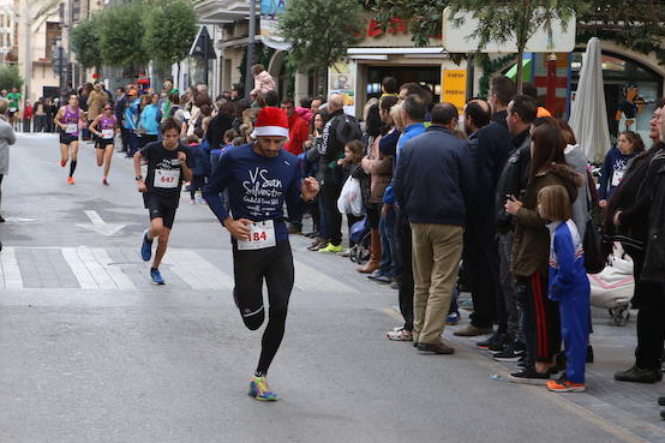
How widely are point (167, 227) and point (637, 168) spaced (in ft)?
20.4

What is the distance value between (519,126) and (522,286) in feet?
4.96

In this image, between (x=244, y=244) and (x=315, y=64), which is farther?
(x=315, y=64)

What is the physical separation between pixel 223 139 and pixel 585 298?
14835mm

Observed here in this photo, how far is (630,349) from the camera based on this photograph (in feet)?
38.4

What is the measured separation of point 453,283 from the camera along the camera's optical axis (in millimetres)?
11163

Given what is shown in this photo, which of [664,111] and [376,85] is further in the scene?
[376,85]

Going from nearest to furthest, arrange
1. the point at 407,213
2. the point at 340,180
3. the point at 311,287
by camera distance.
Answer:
the point at 407,213
the point at 311,287
the point at 340,180

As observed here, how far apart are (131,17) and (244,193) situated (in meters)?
51.8

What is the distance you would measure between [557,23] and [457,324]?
14.3 ft

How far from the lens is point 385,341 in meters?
11.6

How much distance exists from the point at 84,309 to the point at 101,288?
1336mm

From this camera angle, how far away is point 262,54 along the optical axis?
38582 millimetres

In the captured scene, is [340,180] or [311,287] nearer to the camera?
[311,287]

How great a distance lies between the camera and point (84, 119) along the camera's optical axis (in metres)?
42.6

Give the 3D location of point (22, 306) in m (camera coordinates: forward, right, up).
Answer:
(12.66, -2.88, -0.79)

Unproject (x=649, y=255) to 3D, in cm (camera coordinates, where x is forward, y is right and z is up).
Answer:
(959, 220, -23)

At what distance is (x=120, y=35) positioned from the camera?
196ft

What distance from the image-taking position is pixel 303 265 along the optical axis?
16.7 metres

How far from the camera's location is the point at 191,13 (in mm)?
43530

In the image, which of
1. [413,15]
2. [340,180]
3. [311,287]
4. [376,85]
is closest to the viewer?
[311,287]

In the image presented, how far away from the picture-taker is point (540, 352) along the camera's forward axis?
10190 mm

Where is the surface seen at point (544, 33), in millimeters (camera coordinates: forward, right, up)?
(15351, 2345, 2087)
